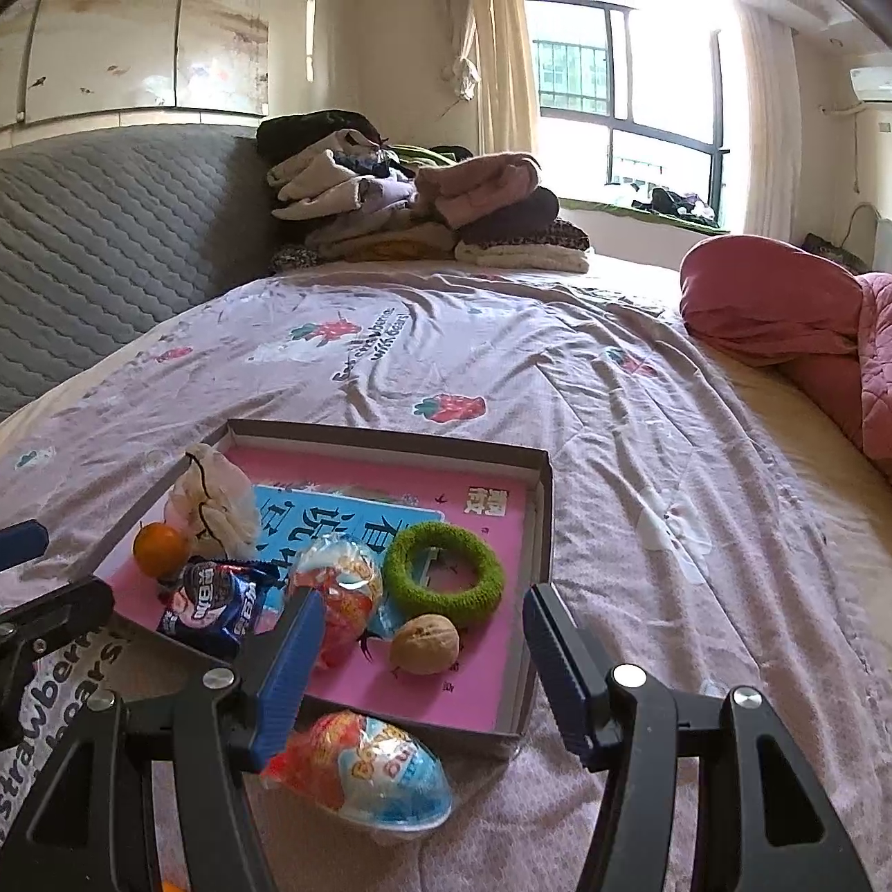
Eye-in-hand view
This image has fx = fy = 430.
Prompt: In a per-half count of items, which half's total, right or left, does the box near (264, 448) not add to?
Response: Right

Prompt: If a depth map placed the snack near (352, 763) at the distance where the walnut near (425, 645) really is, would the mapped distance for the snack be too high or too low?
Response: Too high

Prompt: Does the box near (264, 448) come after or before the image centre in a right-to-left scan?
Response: After

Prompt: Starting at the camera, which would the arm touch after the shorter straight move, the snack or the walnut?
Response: The snack

